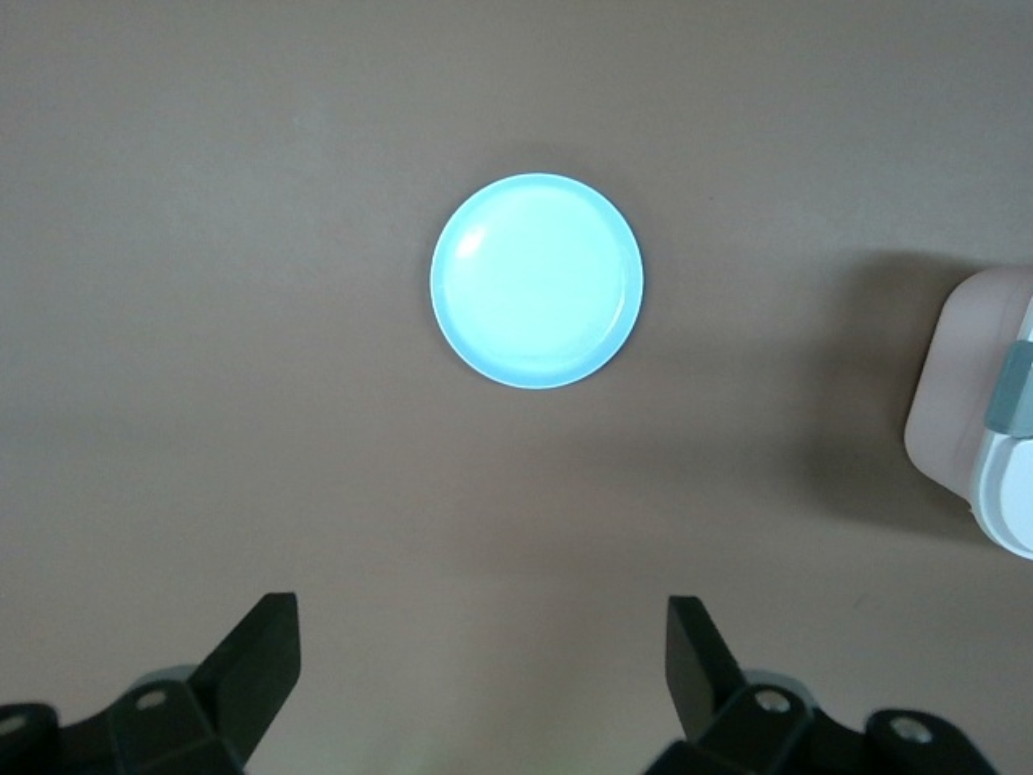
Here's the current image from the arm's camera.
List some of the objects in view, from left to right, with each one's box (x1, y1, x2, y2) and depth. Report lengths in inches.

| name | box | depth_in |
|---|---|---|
| light blue plate | [431, 173, 642, 389] | 22.1 |
| white plastic food container | [905, 268, 1033, 559] | 18.8 |

